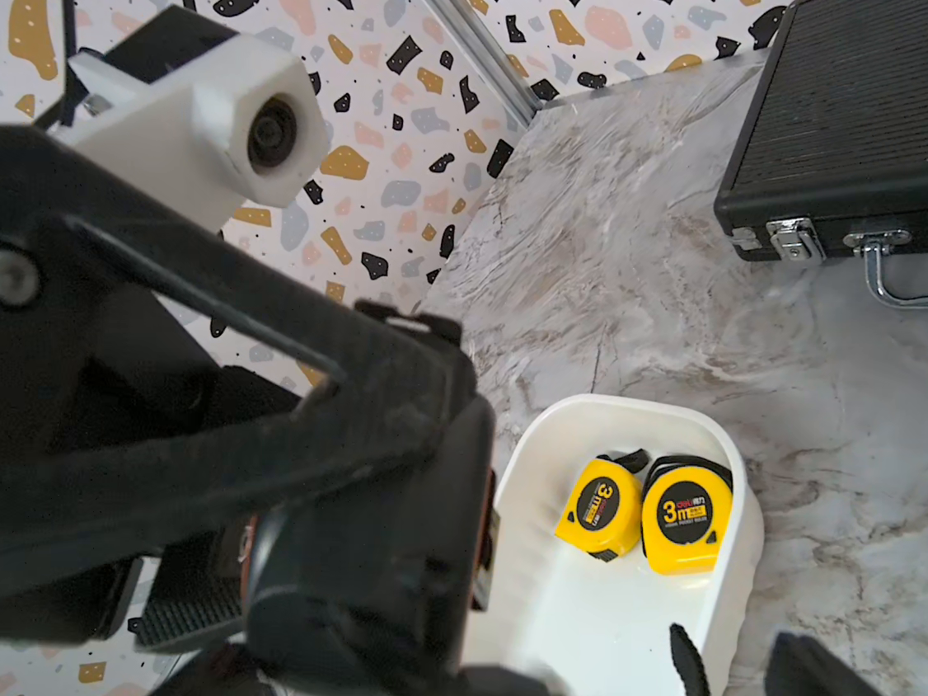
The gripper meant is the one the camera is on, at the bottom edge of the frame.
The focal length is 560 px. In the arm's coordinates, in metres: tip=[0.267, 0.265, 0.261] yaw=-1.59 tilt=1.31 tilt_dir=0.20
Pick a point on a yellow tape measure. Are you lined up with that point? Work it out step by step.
Yellow tape measure: at (687, 499)
Where the gripper would land if it went straight down: (517, 666)
Gap right in the image ~ -0.039 m, ignoring height (the point only appears right of the landing spot because of the viewpoint)
Gap up in the image ~ 0.139 m
Image right, in the arm's axes = (cos(yaw), sin(yaw)) = (cos(-1.59), sin(-1.59)) = (-0.019, -1.000)
Image up, in the arm's axes = (-sin(yaw), cos(yaw)) = (1.000, -0.019)
Move = gap right * image right + gap up * image up = -0.039 * (-0.019, -1.000) + 0.139 * (1.000, -0.019) = (0.140, 0.036) m
Target = tip + move = (0.267, 0.265) + (0.140, 0.036) = (0.407, 0.301) m
Distance to move = sqrt(0.140**2 + 0.036**2) = 0.145 m
Lined up (within 0.02 m)? 0.145 >= 0.02, so no
